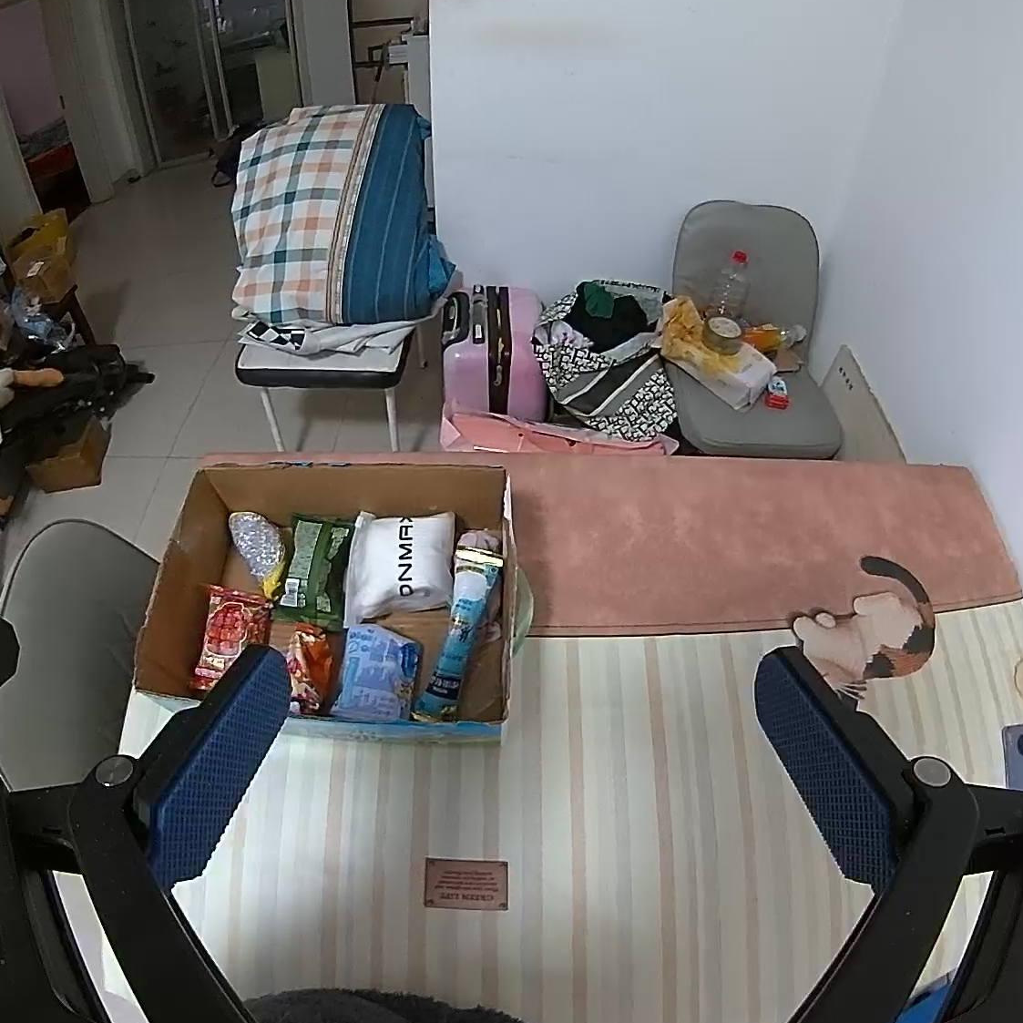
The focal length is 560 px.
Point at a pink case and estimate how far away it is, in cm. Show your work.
Position in the image: (491, 370)
Edge pixels: (442, 353), (534, 353)
Size in pixels = 534 - 442 = 92 px
Real size ~ 20.0 cm
Distance from the camera = focal length * real size / size in pixels = 560 * 20.0 / 92 = 121.7 cm
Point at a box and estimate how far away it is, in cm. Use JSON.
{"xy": [76, 460], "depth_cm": 144.2}
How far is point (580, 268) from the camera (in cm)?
132.7
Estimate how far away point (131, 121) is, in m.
2.896
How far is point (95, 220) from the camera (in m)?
2.872
